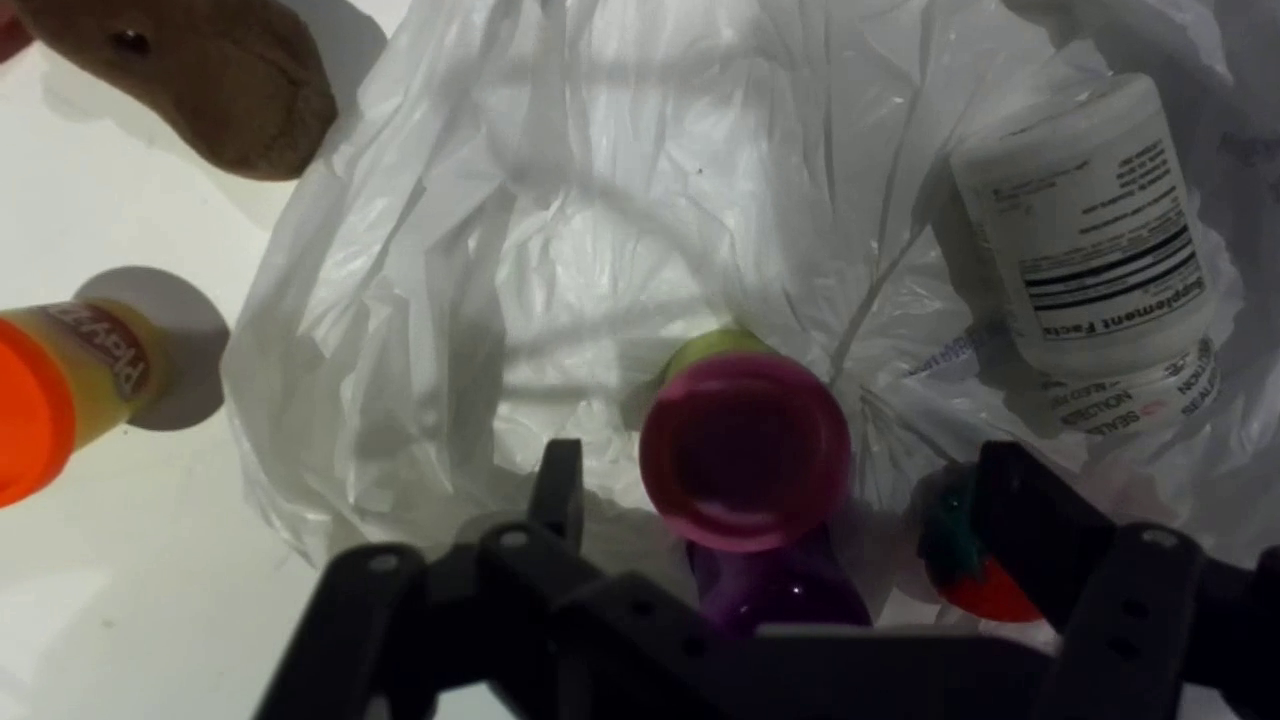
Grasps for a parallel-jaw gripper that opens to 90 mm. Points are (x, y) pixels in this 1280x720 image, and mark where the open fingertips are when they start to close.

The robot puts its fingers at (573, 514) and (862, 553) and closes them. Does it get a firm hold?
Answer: No

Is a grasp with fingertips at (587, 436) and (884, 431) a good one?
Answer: Yes

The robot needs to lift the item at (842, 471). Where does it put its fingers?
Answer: [[609, 448], [865, 382]]

